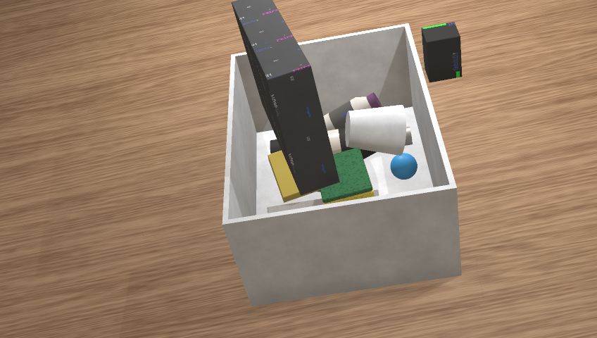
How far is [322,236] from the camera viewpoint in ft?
3.209

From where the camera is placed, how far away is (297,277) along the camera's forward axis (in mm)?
1030

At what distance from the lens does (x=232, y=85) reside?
3.895 feet

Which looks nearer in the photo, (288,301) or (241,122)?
(288,301)

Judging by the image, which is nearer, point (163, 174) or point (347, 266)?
point (347, 266)

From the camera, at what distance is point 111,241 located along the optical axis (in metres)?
1.220

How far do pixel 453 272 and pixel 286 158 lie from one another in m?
0.285

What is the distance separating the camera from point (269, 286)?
1.040 m

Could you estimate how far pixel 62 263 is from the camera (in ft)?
3.942

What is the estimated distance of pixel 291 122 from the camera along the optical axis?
96.5 centimetres

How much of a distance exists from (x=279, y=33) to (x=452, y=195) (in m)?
0.319

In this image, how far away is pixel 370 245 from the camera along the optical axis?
0.993m

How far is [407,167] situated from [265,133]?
0.302 meters

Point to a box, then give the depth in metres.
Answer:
(287, 94), 0.940 metres

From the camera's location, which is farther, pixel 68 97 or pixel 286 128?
pixel 68 97

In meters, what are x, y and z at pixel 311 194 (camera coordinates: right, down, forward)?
(0.021, 0.042, 1.212)

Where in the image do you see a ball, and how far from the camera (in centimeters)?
[403, 166], 117.1 centimeters

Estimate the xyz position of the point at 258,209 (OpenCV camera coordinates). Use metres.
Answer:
(-0.066, 0.066, 1.209)

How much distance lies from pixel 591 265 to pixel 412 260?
24.3 centimetres
